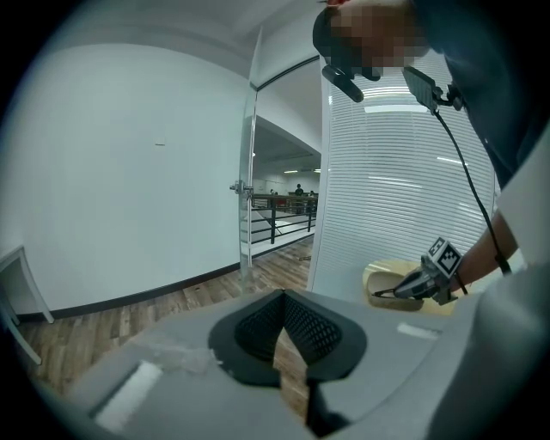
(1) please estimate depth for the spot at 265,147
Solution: About 116.3 inches.
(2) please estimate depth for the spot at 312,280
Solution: About 40.4 inches.
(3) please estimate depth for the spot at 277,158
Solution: About 131.2 inches.
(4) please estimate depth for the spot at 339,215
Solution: About 32.2 inches.
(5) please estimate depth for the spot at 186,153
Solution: About 37.9 inches.
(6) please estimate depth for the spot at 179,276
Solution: About 42.8 inches.
